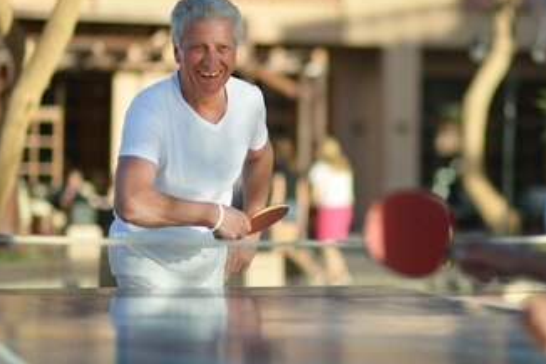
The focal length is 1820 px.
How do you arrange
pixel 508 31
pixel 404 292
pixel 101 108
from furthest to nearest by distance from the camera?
pixel 101 108, pixel 508 31, pixel 404 292

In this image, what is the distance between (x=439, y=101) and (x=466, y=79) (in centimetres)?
81

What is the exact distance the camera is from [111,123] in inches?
1332

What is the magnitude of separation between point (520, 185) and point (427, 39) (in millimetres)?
4896

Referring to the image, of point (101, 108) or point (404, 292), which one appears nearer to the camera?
point (404, 292)

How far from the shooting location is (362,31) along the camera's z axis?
3554 centimetres

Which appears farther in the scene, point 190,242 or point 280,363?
point 190,242

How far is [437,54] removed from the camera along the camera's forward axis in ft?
123

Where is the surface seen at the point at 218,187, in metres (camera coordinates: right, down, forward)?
(-0.17, 0.02, 5.73)

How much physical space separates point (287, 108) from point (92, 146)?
4.91 m

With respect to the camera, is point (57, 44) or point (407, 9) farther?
point (407, 9)

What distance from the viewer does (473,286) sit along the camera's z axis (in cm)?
2031

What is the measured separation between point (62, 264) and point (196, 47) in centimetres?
1832

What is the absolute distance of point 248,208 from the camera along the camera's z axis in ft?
20.7

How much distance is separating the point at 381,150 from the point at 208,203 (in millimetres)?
31179

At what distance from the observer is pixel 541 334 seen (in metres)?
2.98

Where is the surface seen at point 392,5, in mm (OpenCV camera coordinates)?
(2357, -3466, 35718)

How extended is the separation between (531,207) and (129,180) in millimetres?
31549

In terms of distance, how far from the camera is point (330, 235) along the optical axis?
2182 centimetres

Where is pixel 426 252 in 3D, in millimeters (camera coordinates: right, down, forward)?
(286, 132, 3389)

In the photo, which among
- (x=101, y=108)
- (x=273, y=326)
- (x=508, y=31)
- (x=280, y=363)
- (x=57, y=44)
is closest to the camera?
(x=280, y=363)

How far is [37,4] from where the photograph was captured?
32.8m

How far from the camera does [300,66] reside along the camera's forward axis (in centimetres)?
3060
